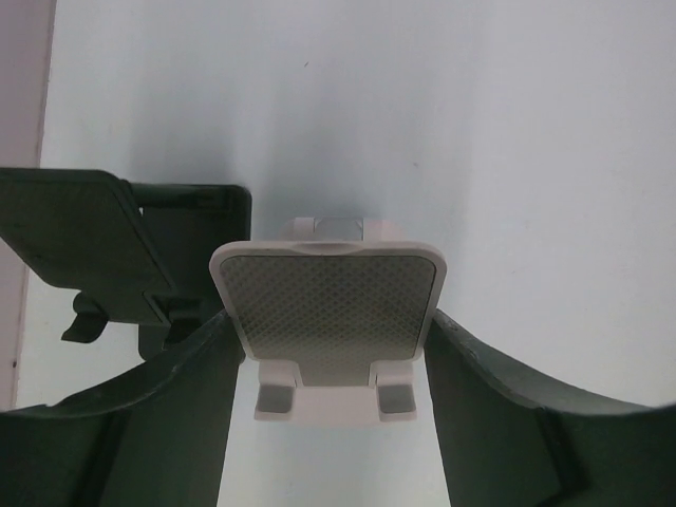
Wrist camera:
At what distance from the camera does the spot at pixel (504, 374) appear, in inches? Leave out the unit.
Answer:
3.3
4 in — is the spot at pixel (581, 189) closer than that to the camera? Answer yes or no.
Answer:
no
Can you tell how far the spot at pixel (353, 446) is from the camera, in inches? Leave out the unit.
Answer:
10.1
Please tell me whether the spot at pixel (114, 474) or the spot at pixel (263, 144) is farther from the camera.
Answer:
spot at pixel (263, 144)
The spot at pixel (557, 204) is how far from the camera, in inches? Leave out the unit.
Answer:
9.3
